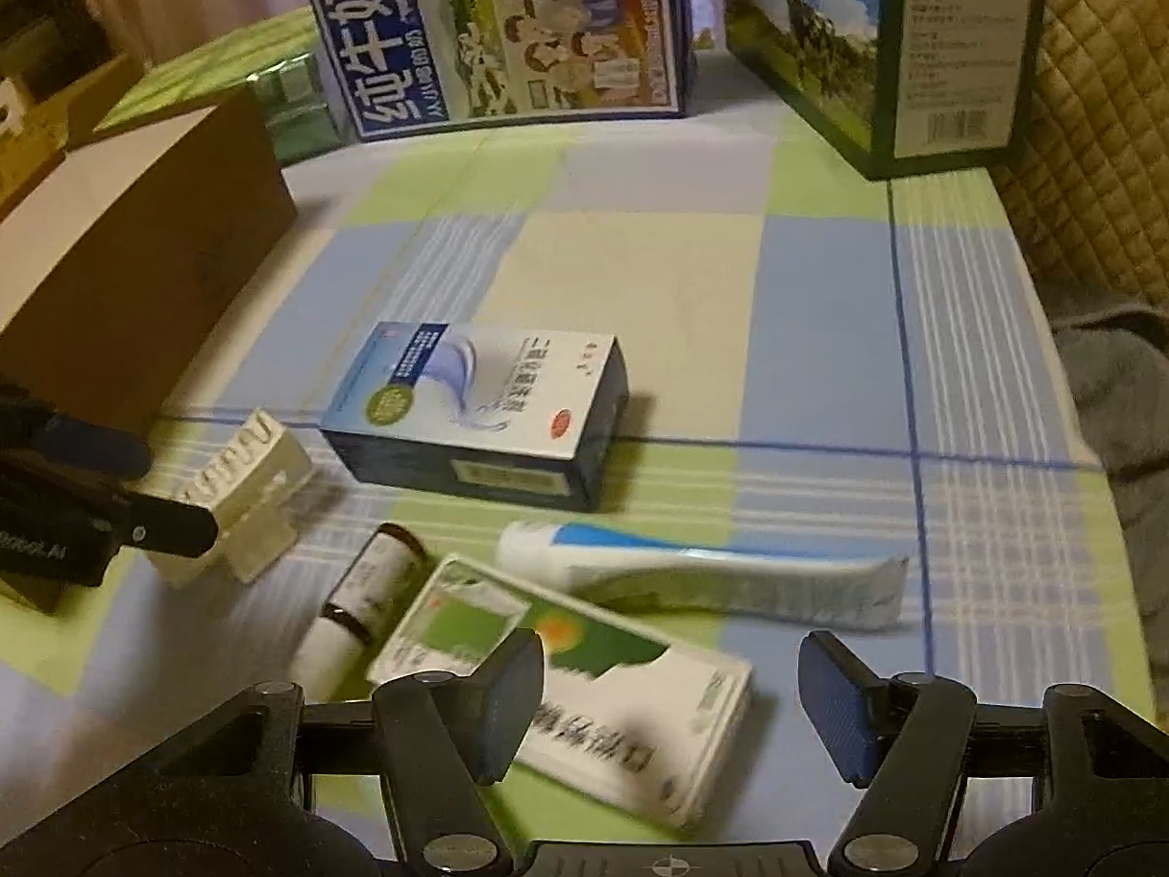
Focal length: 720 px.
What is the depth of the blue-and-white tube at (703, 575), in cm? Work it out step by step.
Actual size ≈ 14.1 cm
Edges: (497, 555), (902, 596)
Size in pixels = √((902 − 497)² + (596 − 555)²) = 407 px
Distance = focal length × actual size / size in pixels = 720 × 14.1 / 407 = 24.9 cm
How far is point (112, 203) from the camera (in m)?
0.288
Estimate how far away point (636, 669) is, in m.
0.216
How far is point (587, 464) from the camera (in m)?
0.278
